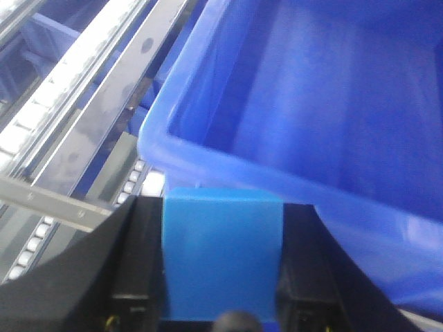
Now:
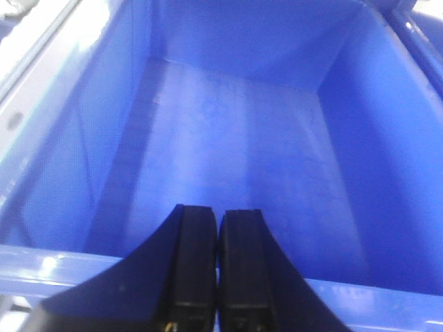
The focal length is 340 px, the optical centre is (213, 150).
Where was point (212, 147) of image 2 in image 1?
[314, 92]
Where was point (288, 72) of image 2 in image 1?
[407, 24]
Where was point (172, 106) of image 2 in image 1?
[280, 47]
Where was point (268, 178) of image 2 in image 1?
[365, 130]
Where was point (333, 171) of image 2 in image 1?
[435, 133]
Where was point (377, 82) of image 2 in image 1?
out of view
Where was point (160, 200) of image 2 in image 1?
[261, 133]
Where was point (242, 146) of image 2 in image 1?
[344, 96]
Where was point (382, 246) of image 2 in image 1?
out of view
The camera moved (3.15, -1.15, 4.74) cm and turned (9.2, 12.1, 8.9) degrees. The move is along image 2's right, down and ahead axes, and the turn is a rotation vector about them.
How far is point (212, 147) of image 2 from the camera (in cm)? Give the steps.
Match in image 1: (314, 92)
Lens distortion: small
Without the rotation = (314, 92) rotated by (-9.2, -12.1, -8.9) degrees = (233, 140)
Shift in x = 233 − 212 = 21 px
Pixels from centre = 233 − 213 = 20 px
Depth = (focal length × move right − pixels from centre × move ahead) ÷ shift = (340 × 3.15 − 20 × 4.74) ÷ 21 = (1071 − 94.8) ÷ 21 = 976.2 ÷ 21 = 46.5 cm
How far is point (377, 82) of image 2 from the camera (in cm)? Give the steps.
Match in image 1: out of view, so can't triangulate
Depth by eye ≈ 43.8 cm
